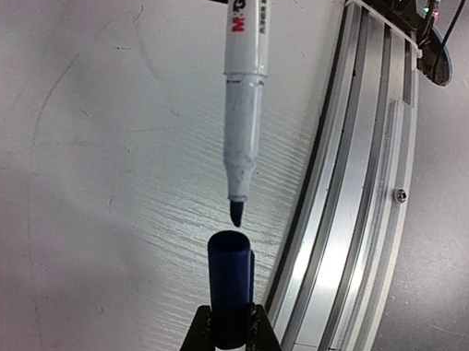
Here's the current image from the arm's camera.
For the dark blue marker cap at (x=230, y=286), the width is 12 mm.
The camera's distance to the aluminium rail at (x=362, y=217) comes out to 205 mm.
